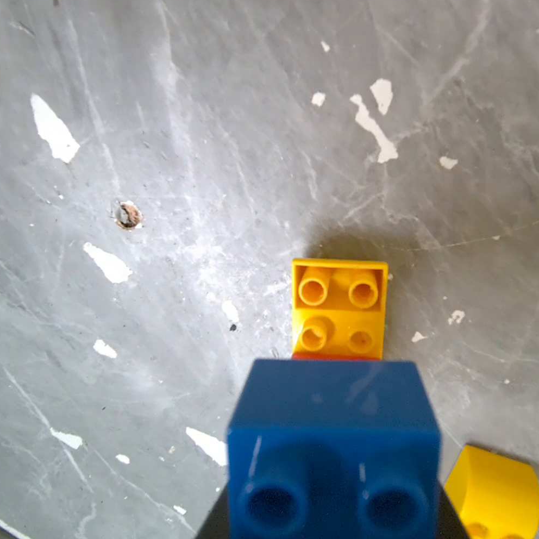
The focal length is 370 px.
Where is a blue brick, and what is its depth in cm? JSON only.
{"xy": [334, 447], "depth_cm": 6.1}
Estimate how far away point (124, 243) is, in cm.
14.5
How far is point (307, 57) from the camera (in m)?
0.122
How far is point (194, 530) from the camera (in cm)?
18.7
